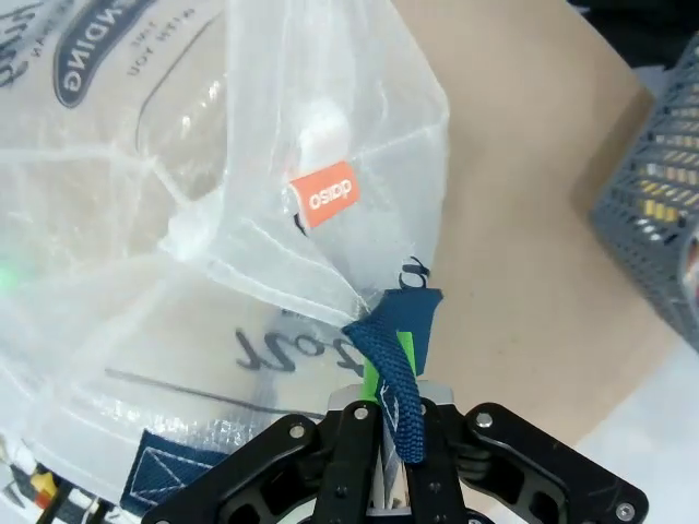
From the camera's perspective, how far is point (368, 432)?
9.3cm

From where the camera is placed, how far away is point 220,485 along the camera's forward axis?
76mm

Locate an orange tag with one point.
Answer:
(324,195)

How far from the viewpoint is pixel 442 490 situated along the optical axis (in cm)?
7.3
